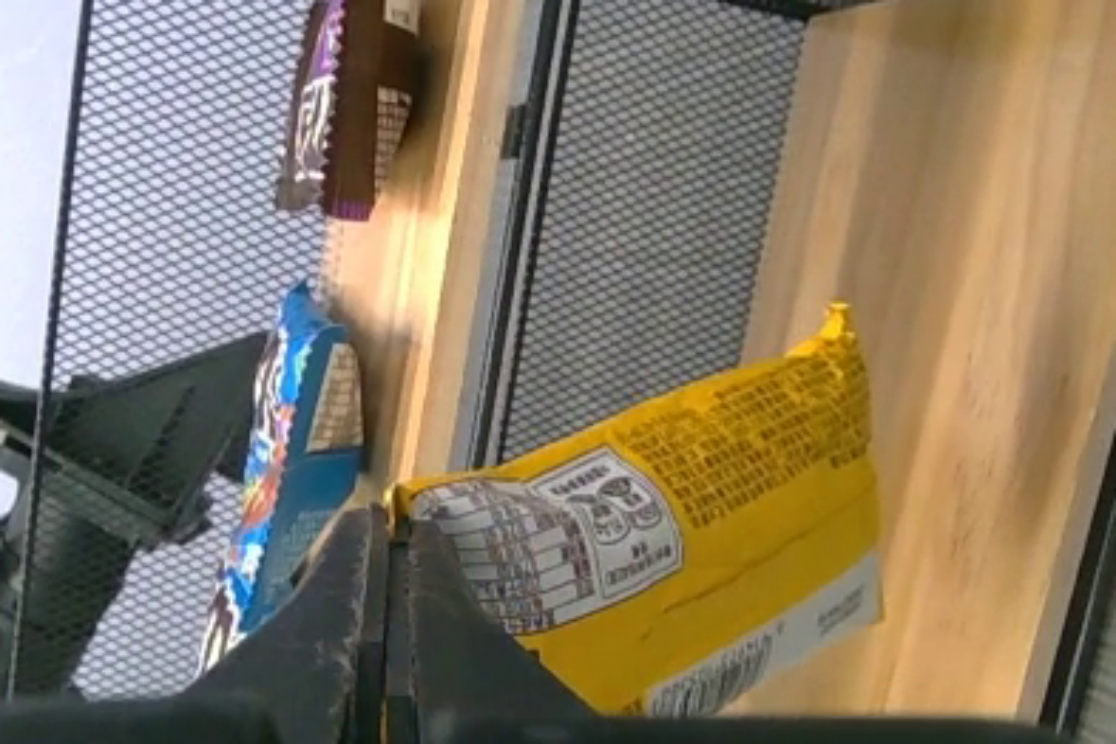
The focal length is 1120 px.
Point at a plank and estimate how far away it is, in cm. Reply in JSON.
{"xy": [989, 134], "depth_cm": 28.3}
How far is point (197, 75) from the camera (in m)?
0.336
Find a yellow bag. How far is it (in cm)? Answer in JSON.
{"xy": [674, 552], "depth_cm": 15.9}
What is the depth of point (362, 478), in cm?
25.2
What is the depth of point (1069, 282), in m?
0.253
